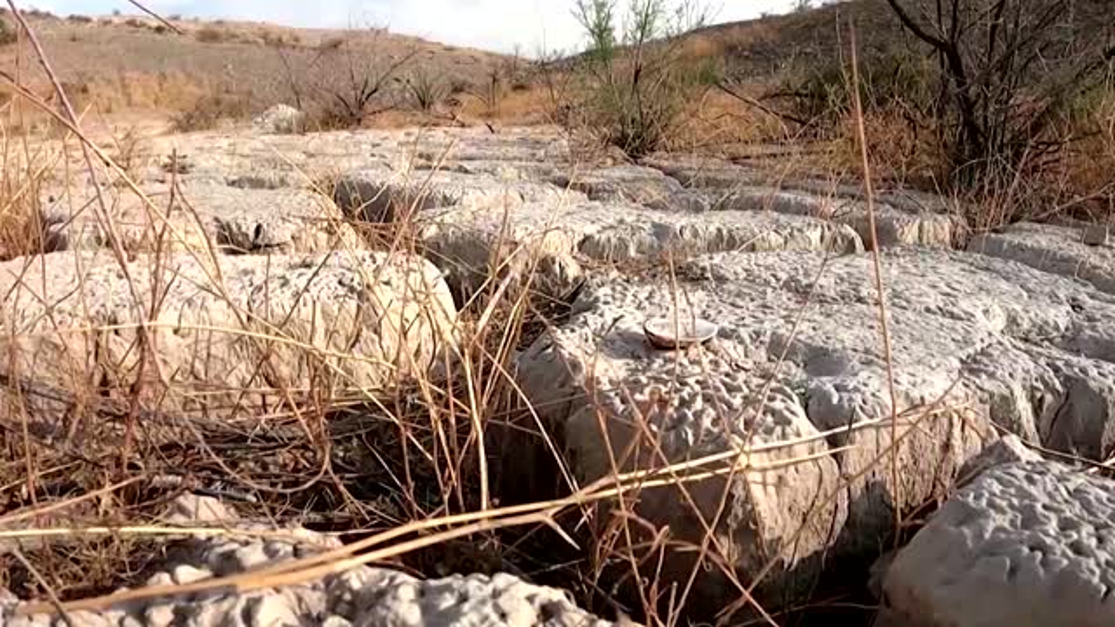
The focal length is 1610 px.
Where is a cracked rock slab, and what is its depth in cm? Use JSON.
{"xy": [605, 239], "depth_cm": 311.2}
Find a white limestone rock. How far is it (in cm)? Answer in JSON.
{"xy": [202, 220], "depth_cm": 315.1}
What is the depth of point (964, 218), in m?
3.28
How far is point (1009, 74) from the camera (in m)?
3.58
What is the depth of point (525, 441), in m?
2.62
